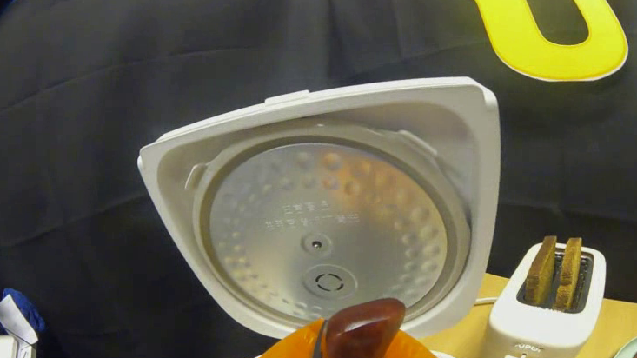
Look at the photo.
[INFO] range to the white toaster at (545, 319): 16.2 cm
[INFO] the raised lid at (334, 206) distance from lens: 15.1 cm
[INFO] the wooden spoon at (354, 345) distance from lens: 8.1 cm
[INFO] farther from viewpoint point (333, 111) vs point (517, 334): point (517, 334)
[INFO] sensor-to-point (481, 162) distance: 11.9 cm
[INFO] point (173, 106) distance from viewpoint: 66.5 cm
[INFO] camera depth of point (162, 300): 65.4 cm
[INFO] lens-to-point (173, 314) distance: 66.7 cm
